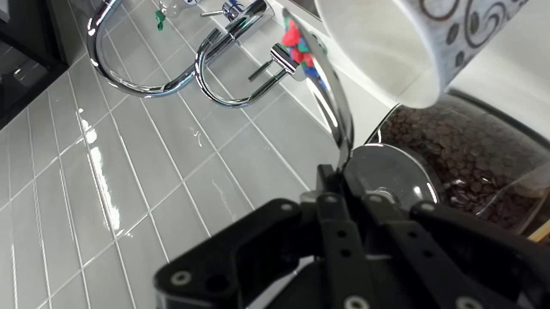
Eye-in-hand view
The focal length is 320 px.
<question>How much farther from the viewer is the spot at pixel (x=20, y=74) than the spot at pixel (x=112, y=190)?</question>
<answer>Depth difference is 35.4 cm.</answer>
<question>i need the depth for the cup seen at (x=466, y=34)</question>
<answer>The depth is 12.8 cm.</answer>
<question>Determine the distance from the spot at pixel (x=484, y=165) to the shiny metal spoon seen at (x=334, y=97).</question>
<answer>~19.1 cm</answer>
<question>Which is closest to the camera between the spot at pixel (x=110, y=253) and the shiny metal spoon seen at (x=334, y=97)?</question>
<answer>Closer: the shiny metal spoon seen at (x=334, y=97)</answer>
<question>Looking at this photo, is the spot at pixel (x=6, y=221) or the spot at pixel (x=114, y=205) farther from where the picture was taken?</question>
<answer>the spot at pixel (x=6, y=221)</answer>
